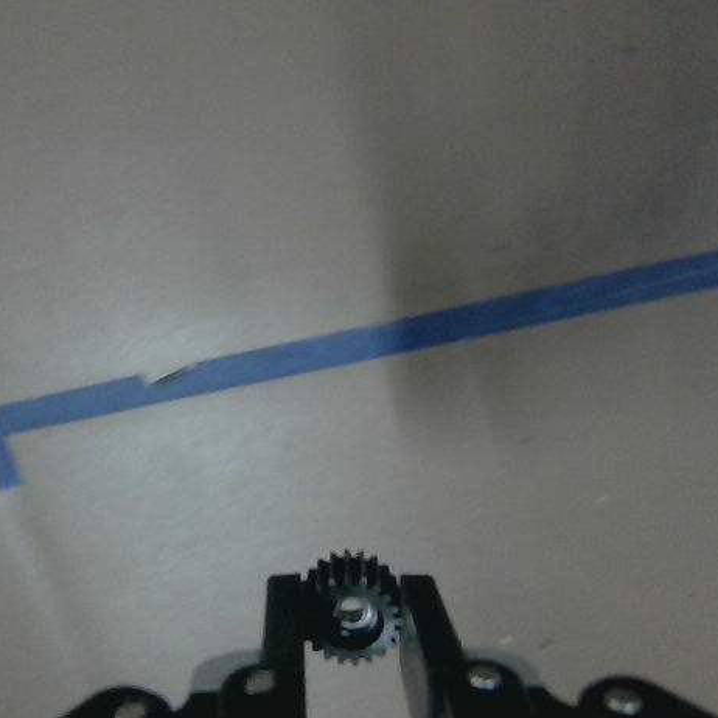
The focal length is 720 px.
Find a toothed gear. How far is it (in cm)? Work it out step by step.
Location: (358, 594)
Edges: (351, 553), (358, 659)
Apparent size = sqrt((358 - 351)^2 + (659 - 553)^2) = 106 px
Real size: about 2.0 cm
Distance = focal length * real size / apparent size = 720 * 2.0 / 106 = 13.6 cm
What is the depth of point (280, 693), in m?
0.110
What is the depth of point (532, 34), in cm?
17.4
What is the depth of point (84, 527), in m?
0.231
